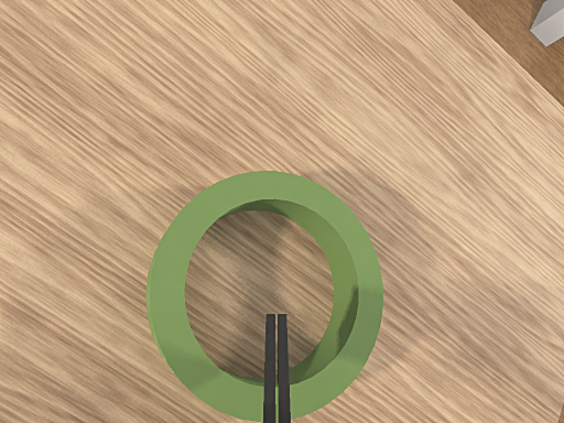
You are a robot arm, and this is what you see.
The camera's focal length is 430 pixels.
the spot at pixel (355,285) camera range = 7.6 inches
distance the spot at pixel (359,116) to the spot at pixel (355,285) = 3.9 inches
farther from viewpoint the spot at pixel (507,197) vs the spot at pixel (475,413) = The spot at pixel (507,197)
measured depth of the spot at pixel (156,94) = 7.9 inches
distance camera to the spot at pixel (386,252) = 9.0 inches
